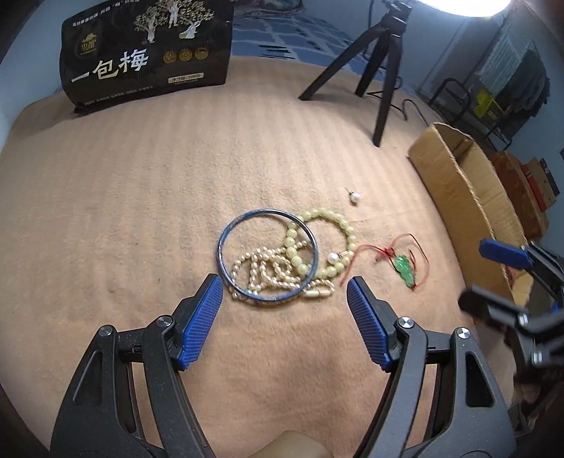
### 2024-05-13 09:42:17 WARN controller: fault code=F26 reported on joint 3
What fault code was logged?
F26

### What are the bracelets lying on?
A tan cloth surface

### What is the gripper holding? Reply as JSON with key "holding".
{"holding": null}

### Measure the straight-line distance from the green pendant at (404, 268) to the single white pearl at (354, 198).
3.1 inches

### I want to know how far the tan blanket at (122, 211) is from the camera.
5.5 inches

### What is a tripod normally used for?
It holds a camera, light or other device steady.

